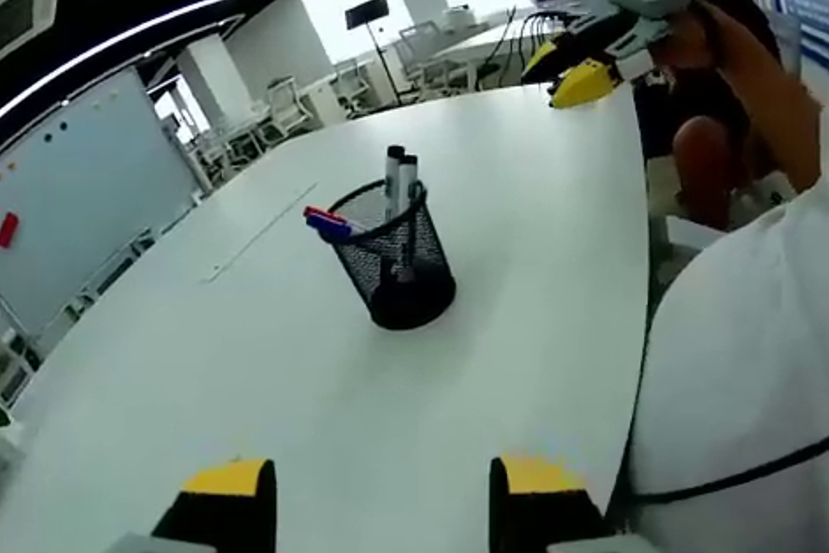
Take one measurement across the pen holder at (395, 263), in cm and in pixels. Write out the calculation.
Actual span ≈ 12.7 cm
Edges: (357, 188), (437, 315)
Span in pixels = √((437 - 357)² + (315 - 188)²) = 150 px
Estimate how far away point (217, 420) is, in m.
0.306
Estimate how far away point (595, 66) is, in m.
0.215
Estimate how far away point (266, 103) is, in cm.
393.1
